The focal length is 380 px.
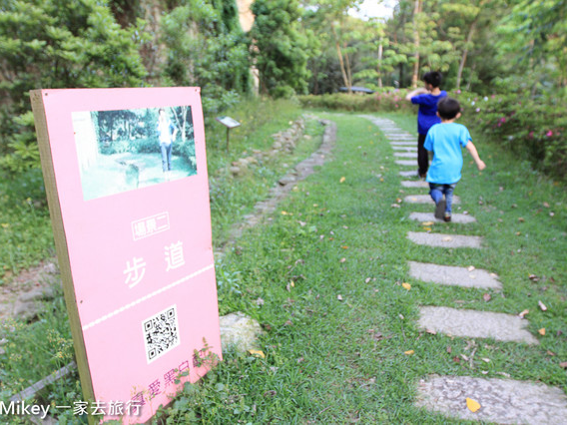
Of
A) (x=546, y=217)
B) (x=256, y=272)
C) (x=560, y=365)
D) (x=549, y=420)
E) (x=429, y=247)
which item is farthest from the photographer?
(x=546, y=217)

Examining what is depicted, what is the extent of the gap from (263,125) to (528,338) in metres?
8.31

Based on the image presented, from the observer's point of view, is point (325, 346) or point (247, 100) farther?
point (247, 100)

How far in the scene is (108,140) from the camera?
58.9 inches

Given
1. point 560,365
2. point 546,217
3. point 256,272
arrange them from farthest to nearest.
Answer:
1. point 546,217
2. point 256,272
3. point 560,365

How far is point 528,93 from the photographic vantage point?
25.3ft

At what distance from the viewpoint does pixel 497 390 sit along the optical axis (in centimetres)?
230

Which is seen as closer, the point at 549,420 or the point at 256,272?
the point at 549,420

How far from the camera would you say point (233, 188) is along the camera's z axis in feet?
18.2

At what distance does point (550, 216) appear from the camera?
15.8ft

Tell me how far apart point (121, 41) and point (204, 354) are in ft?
14.8

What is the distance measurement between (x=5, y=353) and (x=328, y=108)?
20422 mm

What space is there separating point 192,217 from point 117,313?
0.61 metres

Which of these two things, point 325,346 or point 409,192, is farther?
point 409,192

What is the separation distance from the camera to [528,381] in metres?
2.38

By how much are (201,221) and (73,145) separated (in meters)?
0.82

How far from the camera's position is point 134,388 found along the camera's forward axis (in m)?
1.76

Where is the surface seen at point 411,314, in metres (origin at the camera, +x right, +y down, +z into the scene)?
(1.00, 0.80, 2.97)

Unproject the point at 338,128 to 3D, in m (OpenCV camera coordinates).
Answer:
(1.72, -2.63, 11.81)

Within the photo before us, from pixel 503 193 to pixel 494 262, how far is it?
2404mm

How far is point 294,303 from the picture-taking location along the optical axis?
309 cm

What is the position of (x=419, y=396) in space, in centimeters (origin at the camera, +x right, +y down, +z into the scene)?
(80, 109, 225)

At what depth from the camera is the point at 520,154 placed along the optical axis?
680cm
